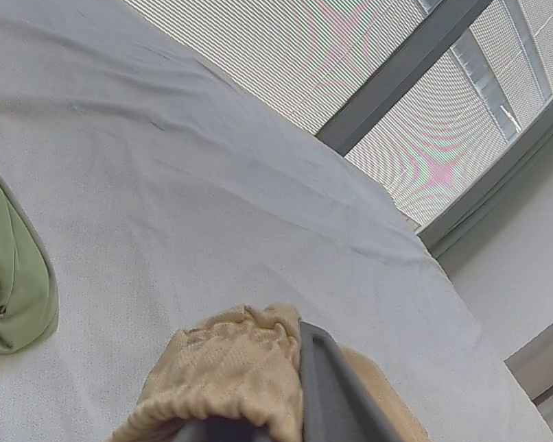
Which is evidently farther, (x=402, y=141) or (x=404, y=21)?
(x=402, y=141)

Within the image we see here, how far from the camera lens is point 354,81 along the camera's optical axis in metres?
1.442

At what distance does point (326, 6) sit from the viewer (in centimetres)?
115.1

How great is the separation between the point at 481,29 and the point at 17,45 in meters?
1.702

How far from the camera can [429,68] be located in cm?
133.1

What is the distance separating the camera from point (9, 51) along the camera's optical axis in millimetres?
345

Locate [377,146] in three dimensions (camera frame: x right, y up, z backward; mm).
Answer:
(472, 334, -1592)

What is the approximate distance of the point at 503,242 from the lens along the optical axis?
190.5cm

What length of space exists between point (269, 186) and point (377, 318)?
317mm

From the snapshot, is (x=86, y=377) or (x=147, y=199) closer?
(x=86, y=377)

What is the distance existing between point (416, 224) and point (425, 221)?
7.1cm

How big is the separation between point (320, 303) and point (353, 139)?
1.105 meters

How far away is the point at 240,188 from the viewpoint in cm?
59.5

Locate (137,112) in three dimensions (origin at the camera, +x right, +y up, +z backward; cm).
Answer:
(-21.3, 16.0, -50.2)

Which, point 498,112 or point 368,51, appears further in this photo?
point 498,112

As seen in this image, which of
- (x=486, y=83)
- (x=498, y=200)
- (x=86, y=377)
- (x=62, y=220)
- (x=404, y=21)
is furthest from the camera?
(x=498, y=200)

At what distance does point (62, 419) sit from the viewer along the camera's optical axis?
196mm

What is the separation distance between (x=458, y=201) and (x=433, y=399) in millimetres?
1669

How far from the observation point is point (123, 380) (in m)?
0.246

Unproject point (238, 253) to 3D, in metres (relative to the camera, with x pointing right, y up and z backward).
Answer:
(-0.049, -0.043, -0.463)

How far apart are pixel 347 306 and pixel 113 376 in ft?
1.324

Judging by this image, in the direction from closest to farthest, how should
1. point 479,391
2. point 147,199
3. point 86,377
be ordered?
point 86,377, point 147,199, point 479,391

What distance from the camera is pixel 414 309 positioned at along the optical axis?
787mm
